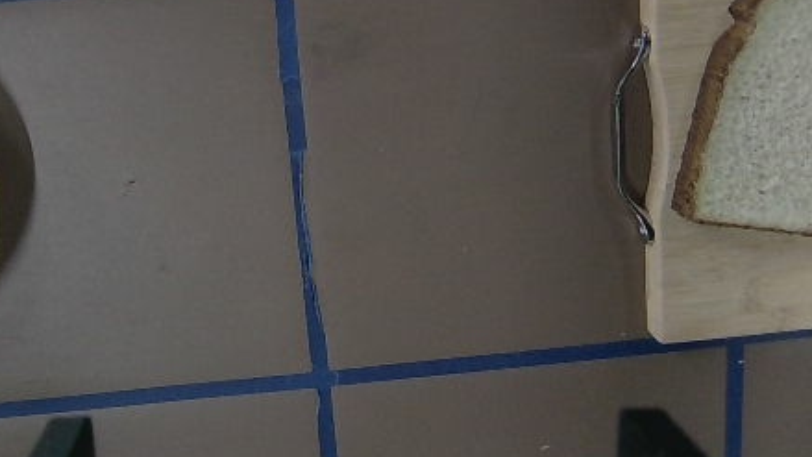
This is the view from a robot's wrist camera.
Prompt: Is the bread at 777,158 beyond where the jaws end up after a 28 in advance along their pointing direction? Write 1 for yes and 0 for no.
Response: 0

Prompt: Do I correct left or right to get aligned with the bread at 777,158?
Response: right

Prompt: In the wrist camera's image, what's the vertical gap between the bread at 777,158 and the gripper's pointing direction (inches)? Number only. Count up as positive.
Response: +0.3

